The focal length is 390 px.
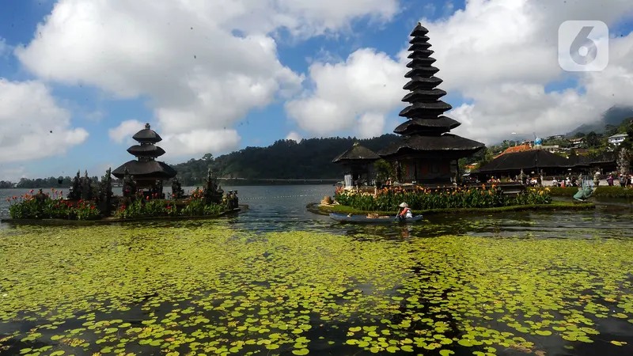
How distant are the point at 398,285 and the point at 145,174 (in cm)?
3927

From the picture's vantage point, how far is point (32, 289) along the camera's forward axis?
9.66 metres

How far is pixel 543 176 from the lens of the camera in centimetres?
5691

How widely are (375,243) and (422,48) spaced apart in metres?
31.2

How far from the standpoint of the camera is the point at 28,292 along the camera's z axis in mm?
9414

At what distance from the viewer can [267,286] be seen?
943cm

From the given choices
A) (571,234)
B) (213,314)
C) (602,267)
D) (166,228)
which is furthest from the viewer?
(166,228)

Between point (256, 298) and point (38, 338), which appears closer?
point (38, 338)

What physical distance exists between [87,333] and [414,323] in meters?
5.71

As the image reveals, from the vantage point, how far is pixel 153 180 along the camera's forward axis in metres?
43.2

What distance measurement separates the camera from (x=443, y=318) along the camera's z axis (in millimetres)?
7051

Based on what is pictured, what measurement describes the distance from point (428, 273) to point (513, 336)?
424 centimetres

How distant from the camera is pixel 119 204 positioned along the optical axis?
30.5 meters

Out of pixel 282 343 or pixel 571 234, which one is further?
pixel 571 234

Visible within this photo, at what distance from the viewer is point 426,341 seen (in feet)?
20.0

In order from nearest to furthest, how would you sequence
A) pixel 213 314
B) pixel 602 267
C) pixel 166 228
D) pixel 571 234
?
pixel 213 314 < pixel 602 267 < pixel 571 234 < pixel 166 228

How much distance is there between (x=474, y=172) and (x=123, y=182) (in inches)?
2247

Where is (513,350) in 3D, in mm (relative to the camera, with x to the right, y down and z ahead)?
(2875, 2517, 5652)

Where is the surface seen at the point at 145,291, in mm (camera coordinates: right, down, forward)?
(-4117, 2729, 9289)

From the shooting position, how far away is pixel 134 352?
19.3ft

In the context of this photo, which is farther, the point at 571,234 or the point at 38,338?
the point at 571,234

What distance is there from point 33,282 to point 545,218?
24718 millimetres

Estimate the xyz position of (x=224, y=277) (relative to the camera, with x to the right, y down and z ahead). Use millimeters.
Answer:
(-2506, 2700, 10508)
